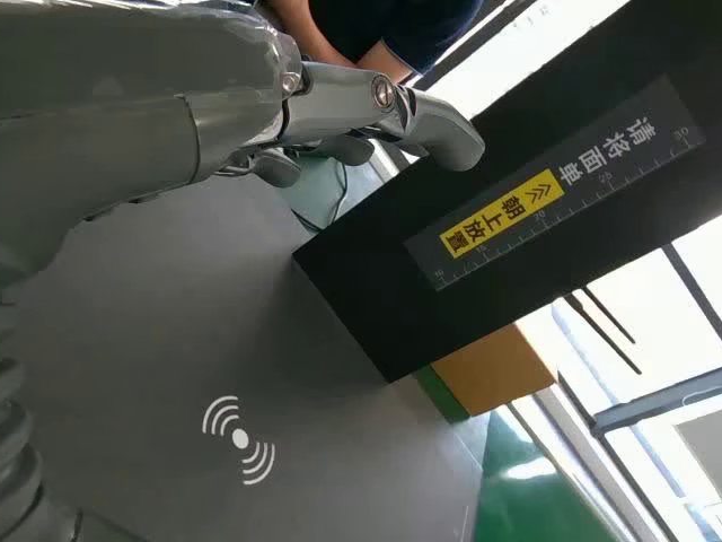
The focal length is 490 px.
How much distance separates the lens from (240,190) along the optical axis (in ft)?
1.482

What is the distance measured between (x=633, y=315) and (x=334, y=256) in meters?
2.858

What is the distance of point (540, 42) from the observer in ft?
9.028

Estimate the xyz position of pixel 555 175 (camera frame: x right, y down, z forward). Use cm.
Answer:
(14.1, -6.9, 35.3)

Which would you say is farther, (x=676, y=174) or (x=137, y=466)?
(x=676, y=174)

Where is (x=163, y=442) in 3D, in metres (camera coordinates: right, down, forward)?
(-0.107, 0.092, 0.258)

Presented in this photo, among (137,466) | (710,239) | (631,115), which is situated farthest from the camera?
(710,239)

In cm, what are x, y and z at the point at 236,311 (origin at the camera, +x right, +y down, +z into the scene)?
(-9.2, 3.0, 35.9)

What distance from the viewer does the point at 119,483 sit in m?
0.229

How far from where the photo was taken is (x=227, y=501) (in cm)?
27.0

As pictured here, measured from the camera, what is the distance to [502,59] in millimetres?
2847

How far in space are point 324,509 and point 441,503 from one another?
0.161 metres

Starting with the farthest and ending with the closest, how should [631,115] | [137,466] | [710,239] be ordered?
[710,239], [631,115], [137,466]

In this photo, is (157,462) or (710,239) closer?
(157,462)

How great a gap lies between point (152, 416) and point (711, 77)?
1.286 ft

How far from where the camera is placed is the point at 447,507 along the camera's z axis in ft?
1.456

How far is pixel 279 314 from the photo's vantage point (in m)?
0.397

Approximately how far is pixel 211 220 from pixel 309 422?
177 millimetres

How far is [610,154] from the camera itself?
337 mm

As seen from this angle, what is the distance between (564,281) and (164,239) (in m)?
0.298

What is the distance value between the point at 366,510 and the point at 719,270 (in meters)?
2.909

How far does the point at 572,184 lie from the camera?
1.150 feet
